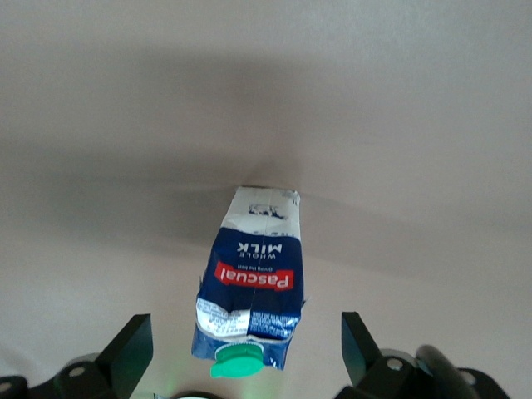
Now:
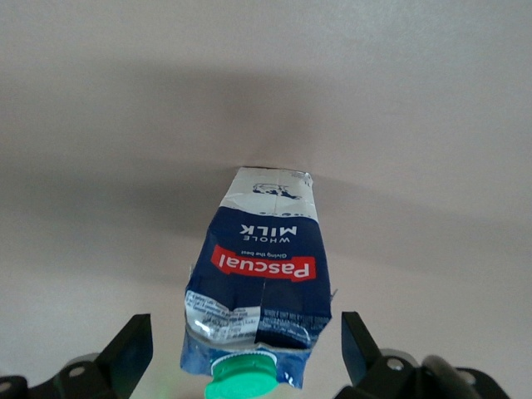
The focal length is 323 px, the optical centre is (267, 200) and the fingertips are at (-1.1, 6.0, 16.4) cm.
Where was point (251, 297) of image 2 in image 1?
[244, 302]
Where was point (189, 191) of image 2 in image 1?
[195, 206]
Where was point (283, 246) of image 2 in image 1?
[270, 261]
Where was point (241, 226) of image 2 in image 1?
[238, 244]
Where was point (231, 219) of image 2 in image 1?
[230, 238]
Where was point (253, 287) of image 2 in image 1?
[246, 294]
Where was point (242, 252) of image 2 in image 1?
[238, 266]
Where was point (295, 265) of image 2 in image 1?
[278, 277]
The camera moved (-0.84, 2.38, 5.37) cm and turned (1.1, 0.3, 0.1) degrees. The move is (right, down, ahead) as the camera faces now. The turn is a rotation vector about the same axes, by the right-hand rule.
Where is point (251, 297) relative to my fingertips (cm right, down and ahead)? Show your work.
Match in image 1: (244, 302)
Lens distortion: small
Corrected for the turn = (244, 302) rotated by (-1.1, -0.3, -0.1) degrees = (242, 309)
Parallax in y = 309 - 297 = 12 px
Pixels from centre = 309 - 200 = 109 px
Depth = (focal length × move down - pixels from centre × move ahead) / parallax = (323 × 2.38 - 109 × 5.37) / 12 = (768.74 - 585.33) / 12 = 183.41 / 12 = 15.3 cm
Right of the camera = (x - centre x) × depth / focal length = (251 - 267) × 15.3 / 323 = -0.8 cm
Down from the camera = (y - centre y) × depth / focal length = (297 - 200) × 15.3 / 323 = 4.6 cm
Offset = (right, down, depth) - fingertips = (-0.8, 4.6, 15.3) - (-1.1, 6.0, 16.4) = (0.3, -1.4, -1.1) cm
Would the fingertips close on that exact spot? maybe
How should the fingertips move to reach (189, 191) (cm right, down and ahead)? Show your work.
Match in image 1: (195, 206)
Lens distortion: small
Corrected for the turn = (195, 206) rotated by (-1.1, -0.3, -0.1) degrees = (193, 212)
Parallax in y = 212 - 191 = 21 px
Pixels from centre = 212 - 200 = 12 px
Depth = (focal length × move down - pixels from centre × move ahead) / parallax = (323 × 2.38 - 12 × 5.37) / 21 = (768.74 - 64.44) / 21 = 704.3 / 21 = 33.5 cm
Right of the camera = (x - centre x) × depth / focal length = (189 - 267) × 33.5 / 323 = -8.1 cm
Down from the camera = (y - centre y) × depth / focal length = (191 - 200) × 33.5 / 323 = -0.9 cm
Offset = (right, down, depth) - fingertips = (-8.1, -0.9, 33.5) - (-1.1, 6.0, 16.4) = (-7.0, -6.9, 17.1) cm
Would the fingertips close on that exact spot? no
